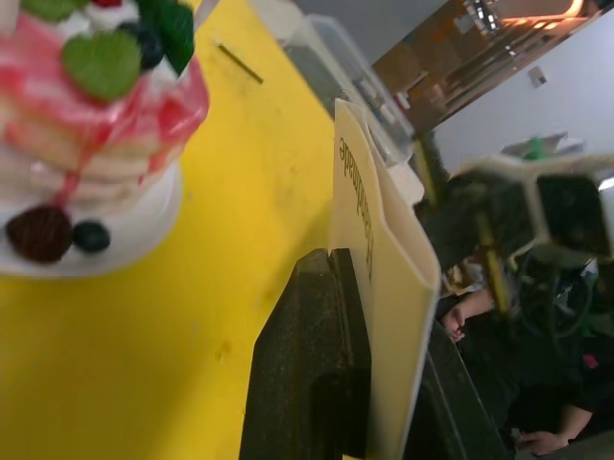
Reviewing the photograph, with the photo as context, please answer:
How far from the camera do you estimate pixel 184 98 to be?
142mm

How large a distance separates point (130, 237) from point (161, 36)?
8.3cm

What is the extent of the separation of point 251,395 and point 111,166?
104 millimetres

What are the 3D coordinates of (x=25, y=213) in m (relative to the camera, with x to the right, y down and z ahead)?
(-0.096, -0.005, 0.127)

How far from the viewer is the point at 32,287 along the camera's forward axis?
0.453 ft

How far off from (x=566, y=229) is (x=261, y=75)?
0.292 metres

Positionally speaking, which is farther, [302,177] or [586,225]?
[302,177]

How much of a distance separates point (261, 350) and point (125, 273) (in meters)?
0.128

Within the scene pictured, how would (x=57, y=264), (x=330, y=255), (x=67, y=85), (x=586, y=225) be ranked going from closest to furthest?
(x=330, y=255) → (x=67, y=85) → (x=57, y=264) → (x=586, y=225)

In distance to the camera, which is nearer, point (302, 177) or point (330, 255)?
point (330, 255)

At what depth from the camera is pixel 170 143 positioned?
141 millimetres

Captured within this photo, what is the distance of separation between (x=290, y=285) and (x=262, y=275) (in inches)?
6.32

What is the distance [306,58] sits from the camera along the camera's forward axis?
432mm

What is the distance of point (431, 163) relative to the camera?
213mm

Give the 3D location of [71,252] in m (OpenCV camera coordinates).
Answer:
(-0.090, 0.009, 0.143)

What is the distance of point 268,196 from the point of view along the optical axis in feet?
0.901

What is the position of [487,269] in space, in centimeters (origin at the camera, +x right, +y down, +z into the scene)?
(9.5, 2.2, 19.9)

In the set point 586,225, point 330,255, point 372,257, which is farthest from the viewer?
point 586,225

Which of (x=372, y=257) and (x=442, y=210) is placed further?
(x=442, y=210)

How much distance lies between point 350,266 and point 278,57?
0.409m

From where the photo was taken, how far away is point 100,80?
0.360ft

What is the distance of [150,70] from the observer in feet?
0.414

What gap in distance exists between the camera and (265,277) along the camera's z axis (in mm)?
233
